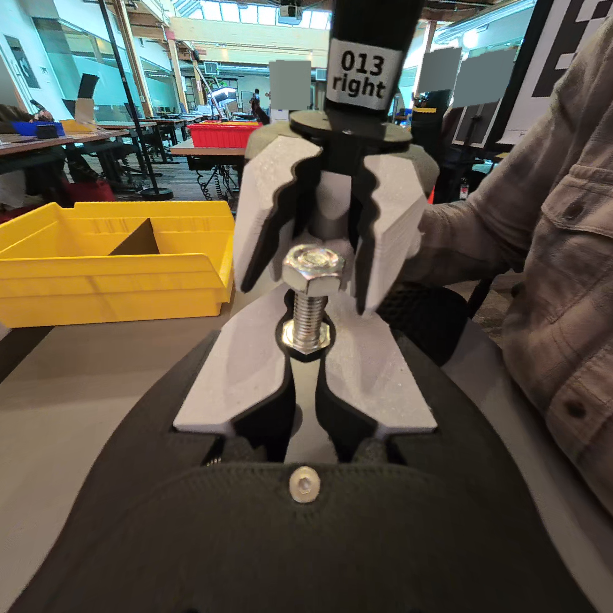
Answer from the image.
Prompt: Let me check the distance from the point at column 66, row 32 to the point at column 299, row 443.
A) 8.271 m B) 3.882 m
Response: A

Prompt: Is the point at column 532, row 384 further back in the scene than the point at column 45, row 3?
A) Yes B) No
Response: B

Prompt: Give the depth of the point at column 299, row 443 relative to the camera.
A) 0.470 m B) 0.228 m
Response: B

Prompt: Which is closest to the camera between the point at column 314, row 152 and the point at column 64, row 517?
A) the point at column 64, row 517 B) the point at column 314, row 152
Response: B

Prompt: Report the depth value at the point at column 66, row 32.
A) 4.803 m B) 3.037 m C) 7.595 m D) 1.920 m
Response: A

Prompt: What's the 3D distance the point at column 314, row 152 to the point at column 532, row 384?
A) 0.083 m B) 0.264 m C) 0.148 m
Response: B

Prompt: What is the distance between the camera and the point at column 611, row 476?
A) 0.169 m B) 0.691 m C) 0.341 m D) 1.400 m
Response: A

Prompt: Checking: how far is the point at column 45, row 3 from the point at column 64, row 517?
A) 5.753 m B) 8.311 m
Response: B

